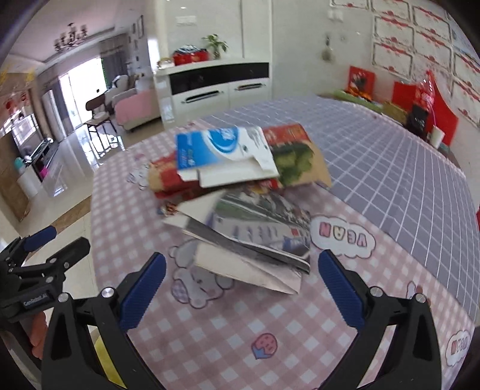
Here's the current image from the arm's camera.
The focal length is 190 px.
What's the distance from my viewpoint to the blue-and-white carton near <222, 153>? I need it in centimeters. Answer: Close to 22.5 centimeters.
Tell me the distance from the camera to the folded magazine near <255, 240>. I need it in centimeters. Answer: That's 15.7 centimeters.
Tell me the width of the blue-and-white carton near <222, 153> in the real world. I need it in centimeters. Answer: 12.1 centimeters wide.
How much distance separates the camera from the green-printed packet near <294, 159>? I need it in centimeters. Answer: Roughly 22.7 centimeters.
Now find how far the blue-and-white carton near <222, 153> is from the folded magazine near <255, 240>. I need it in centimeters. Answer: Roughly 12.1 centimeters.
